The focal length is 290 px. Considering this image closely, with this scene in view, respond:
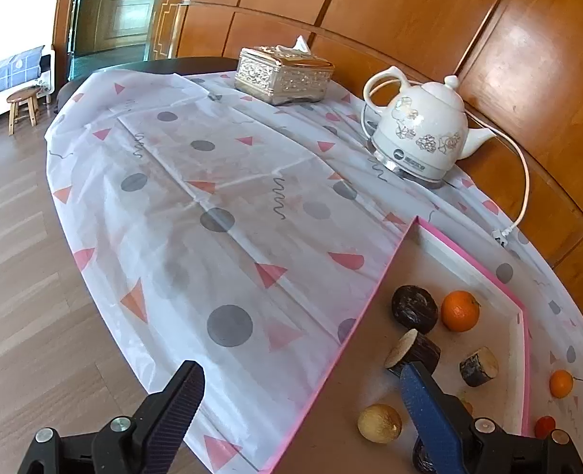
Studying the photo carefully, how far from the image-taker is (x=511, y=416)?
177mm

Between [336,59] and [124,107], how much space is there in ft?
1.70

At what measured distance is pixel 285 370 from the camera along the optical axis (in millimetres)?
178

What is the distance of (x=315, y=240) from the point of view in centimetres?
27.9

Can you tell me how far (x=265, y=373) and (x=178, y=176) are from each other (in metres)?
0.22

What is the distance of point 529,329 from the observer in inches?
12.05

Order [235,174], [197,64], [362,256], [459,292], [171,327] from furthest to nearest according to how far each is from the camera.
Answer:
[197,64] > [235,174] > [362,256] > [459,292] > [171,327]

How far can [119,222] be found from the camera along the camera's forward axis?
0.766 ft

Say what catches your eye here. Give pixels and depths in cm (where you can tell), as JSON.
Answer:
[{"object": "red fruit", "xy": [544, 426]}, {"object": "gold tissue box", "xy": [283, 75], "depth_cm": 48.7}, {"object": "stool", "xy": [22, 96]}, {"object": "white ceramic kettle", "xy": [423, 137], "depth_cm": 41.2}, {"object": "pale yellow fruit", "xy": [379, 423], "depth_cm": 14.3}, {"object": "pink-rimmed cardboard box", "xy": [341, 359]}]

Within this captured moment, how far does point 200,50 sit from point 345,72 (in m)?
0.71

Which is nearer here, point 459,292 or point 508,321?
point 459,292

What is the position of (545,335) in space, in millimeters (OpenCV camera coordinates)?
(402, 136, 314)

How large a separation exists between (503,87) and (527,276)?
365mm

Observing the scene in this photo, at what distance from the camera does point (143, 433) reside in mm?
58

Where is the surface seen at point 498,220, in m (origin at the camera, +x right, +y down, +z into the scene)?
(0.402, -0.049, 0.472)

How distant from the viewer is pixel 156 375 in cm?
17.3

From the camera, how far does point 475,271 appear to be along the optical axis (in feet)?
0.98

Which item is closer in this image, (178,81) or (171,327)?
(171,327)
